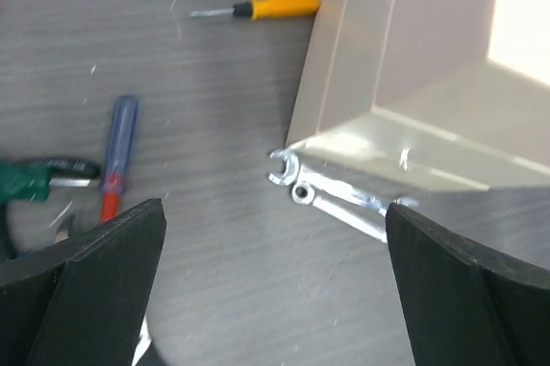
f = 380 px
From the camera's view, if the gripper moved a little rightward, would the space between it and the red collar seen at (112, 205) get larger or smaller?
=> Larger.
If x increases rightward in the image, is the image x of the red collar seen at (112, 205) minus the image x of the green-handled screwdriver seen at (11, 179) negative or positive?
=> Positive.
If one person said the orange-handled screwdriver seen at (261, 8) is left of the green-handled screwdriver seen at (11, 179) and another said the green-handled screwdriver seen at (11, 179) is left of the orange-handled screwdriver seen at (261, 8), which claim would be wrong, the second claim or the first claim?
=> The first claim.
